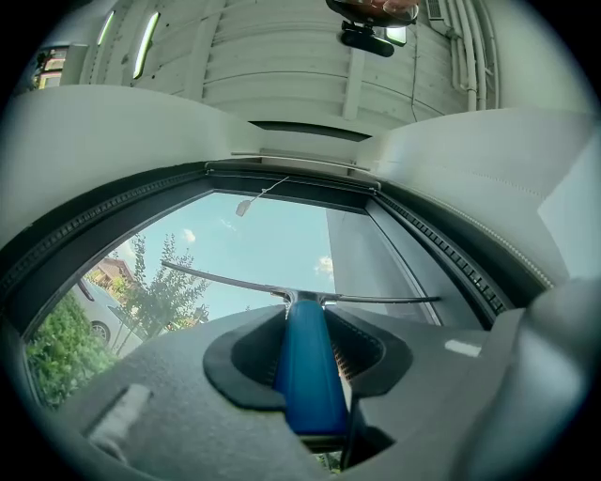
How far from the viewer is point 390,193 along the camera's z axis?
0.42 meters

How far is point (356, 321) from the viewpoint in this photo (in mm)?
67

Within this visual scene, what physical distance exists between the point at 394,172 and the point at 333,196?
25.3cm

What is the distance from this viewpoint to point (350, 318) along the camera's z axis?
71mm

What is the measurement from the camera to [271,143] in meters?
1.01

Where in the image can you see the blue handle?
(309, 371)

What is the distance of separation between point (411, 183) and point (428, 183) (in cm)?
7.4

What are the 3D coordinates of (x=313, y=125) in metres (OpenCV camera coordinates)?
(0.081, -0.959, 1.033)

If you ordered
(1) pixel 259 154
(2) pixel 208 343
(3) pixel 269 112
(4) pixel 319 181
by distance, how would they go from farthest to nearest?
1. (3) pixel 269 112
2. (1) pixel 259 154
3. (4) pixel 319 181
4. (2) pixel 208 343

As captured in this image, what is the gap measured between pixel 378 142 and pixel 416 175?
40.4 centimetres

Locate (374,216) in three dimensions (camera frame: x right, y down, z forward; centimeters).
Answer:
(22.7, -6.7, 42.7)

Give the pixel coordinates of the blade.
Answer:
[259,286]

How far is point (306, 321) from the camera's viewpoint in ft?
0.27

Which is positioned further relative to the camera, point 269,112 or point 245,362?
point 269,112

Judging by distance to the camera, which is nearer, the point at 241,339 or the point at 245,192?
the point at 241,339

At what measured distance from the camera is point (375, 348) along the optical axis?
5.0 centimetres

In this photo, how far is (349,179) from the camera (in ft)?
1.52

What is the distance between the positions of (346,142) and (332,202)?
80.3cm

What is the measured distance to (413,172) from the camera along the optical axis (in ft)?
1.13
